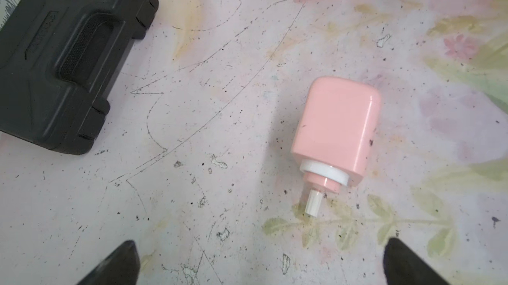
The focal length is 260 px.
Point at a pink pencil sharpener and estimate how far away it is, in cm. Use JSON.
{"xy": [335, 127], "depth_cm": 18.1}
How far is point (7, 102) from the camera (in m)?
0.298
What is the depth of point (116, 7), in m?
0.318
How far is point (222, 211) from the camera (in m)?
0.259
